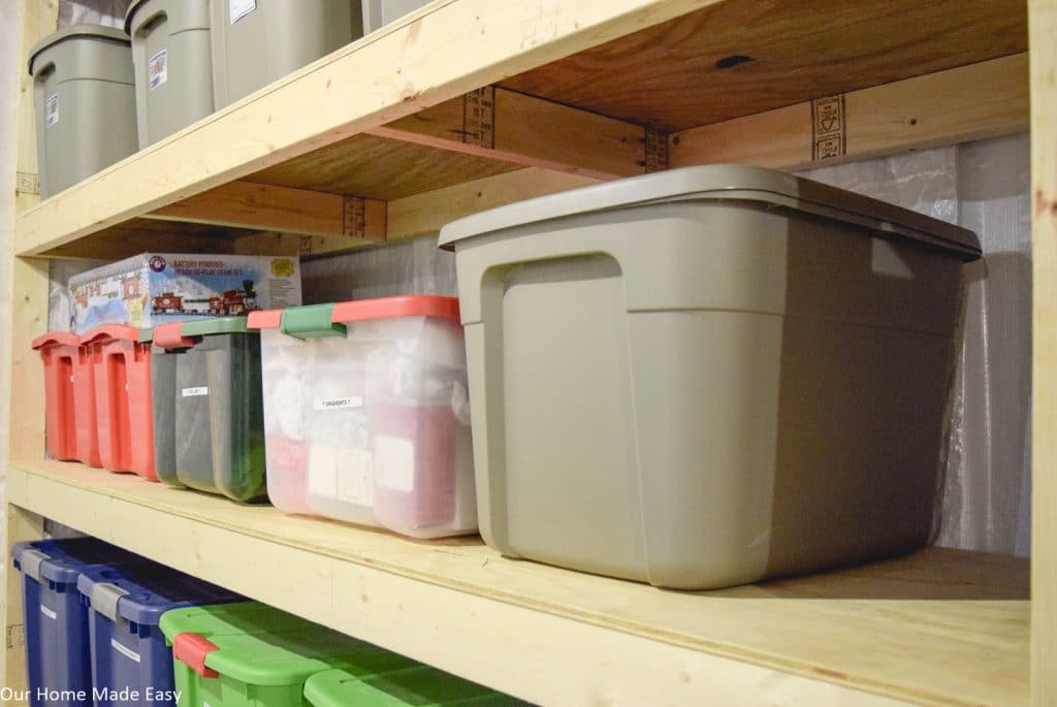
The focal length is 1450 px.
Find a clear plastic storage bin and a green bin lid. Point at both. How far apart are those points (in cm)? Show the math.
Clear plastic storage bin: pixel (370, 414), depth ≈ 196.4 cm
Green bin lid: pixel (266, 645), depth ≈ 219.4 cm
Offset in the image plane ≈ 40.3 cm
Depth offset = 219.4 − 196.4 = 23.0 cm
Distance = √(offset in the image plane² + depth offset²) = √(40.3² + 23.0²) = 46.4 cm
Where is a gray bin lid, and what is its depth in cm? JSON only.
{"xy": [721, 190], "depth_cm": 151.1}
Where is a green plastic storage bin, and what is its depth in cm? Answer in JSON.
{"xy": [399, 689], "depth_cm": 196.6}
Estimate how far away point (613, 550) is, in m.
1.617
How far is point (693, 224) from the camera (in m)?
1.526
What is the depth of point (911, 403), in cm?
176.1
